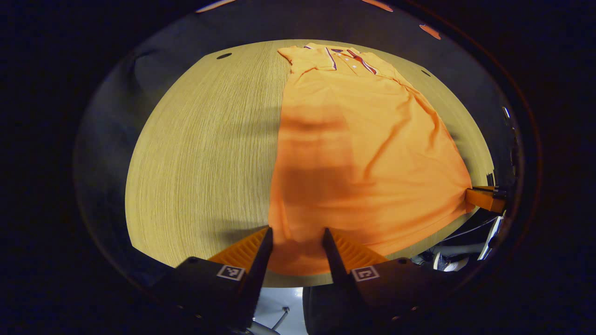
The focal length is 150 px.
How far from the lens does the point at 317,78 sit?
0.22 metres

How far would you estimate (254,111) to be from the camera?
7.60 inches

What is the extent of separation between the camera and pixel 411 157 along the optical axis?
169 mm

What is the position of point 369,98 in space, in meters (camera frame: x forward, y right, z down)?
(0.202, 0.122, -0.139)

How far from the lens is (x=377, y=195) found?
152mm

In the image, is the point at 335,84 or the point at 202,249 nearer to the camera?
the point at 202,249

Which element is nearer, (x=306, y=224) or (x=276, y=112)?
(x=306, y=224)

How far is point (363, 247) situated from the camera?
10.0 cm

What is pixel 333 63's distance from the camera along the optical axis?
0.24 meters

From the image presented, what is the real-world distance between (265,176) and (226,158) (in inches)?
2.26

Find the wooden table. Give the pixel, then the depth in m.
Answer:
(200, 153), 0.170 m

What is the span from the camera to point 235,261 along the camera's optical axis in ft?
0.26

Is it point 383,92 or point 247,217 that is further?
point 383,92

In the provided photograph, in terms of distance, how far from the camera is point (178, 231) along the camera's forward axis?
133 mm

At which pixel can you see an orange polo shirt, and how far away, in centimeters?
(363, 153), 16.8 centimeters

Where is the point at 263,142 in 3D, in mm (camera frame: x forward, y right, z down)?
(174, -42, -39)

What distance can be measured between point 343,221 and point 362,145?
0.348 ft

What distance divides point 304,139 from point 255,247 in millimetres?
140

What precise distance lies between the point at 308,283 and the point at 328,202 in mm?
112
